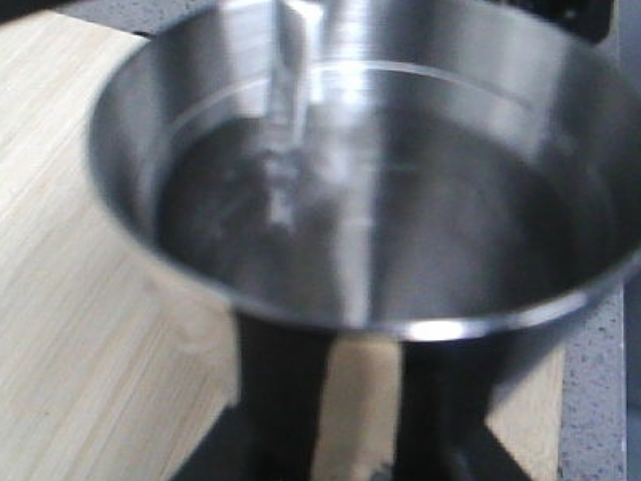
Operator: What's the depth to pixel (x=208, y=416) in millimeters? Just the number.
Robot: 217
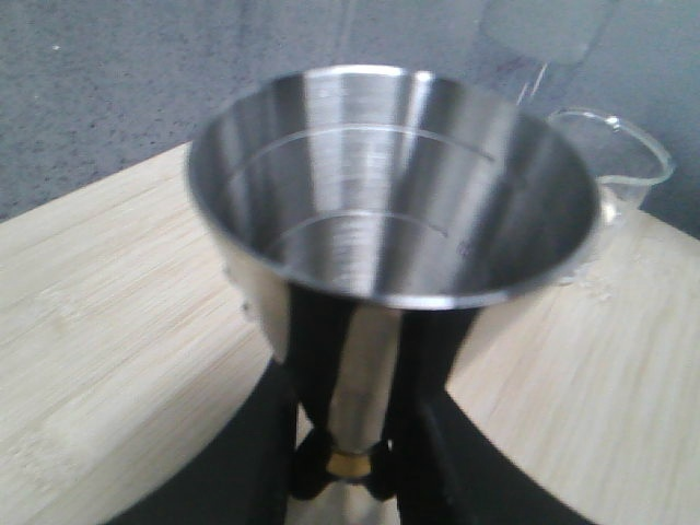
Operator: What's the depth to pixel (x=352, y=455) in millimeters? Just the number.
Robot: 94
